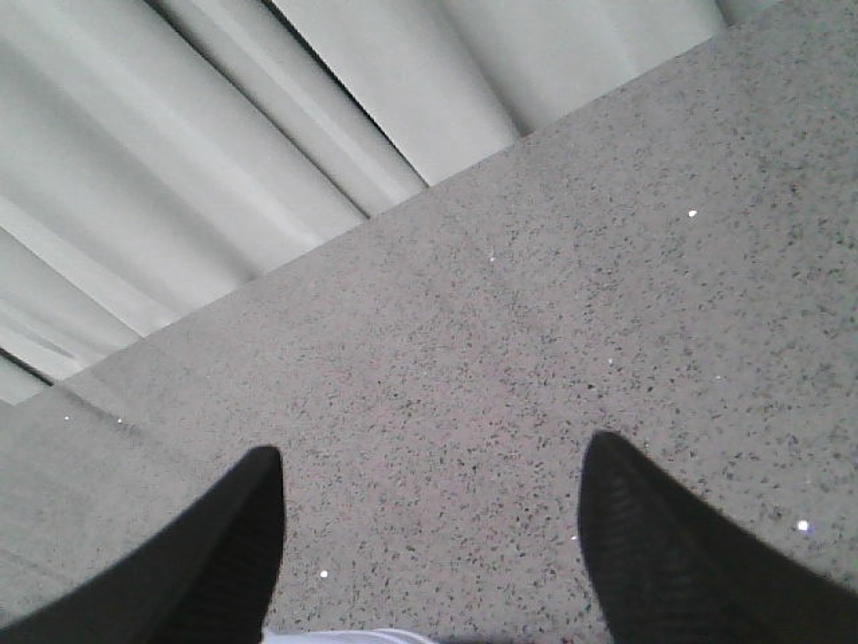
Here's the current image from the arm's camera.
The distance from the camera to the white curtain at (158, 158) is 638 millimeters.
